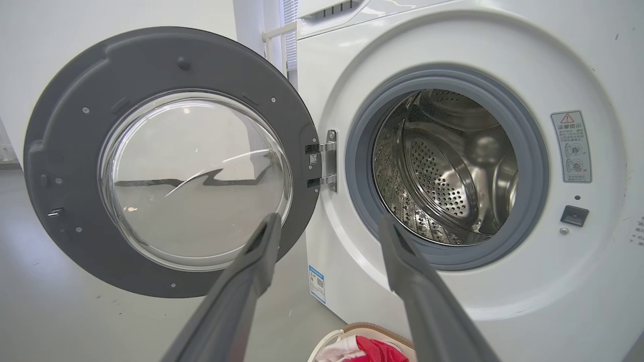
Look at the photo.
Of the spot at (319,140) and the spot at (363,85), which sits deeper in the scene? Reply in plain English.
Between the spot at (319,140) and the spot at (363,85), the greater distance from the camera belongs to the spot at (319,140).
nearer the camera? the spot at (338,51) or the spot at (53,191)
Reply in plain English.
Between the spot at (338,51) and the spot at (53,191), the one more in the foreground is the spot at (53,191).
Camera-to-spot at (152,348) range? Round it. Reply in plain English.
The spot at (152,348) has a depth from the camera of 67 centimetres.
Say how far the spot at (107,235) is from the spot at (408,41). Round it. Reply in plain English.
A straight line from the spot at (107,235) to the spot at (408,41) would be 57 centimetres long.
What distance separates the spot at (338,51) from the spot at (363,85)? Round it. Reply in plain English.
The real-world distance between the spot at (338,51) and the spot at (363,85) is approximately 8 centimetres.
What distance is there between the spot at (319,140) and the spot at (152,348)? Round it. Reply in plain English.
The estimated distance from the spot at (152,348) to the spot at (319,140) is 73 centimetres.
